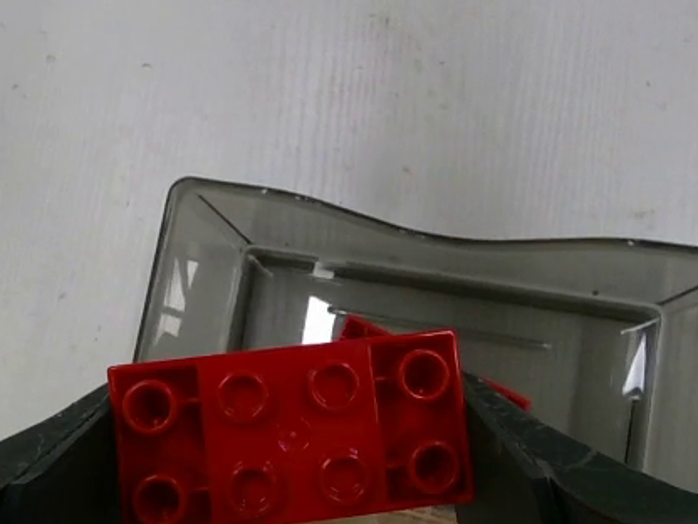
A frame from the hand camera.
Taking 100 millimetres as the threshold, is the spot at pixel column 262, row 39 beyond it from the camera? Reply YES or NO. YES
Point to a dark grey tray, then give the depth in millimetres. column 697, row 340, 201 millimetres
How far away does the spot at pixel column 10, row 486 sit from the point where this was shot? approximately 80 millimetres
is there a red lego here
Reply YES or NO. YES
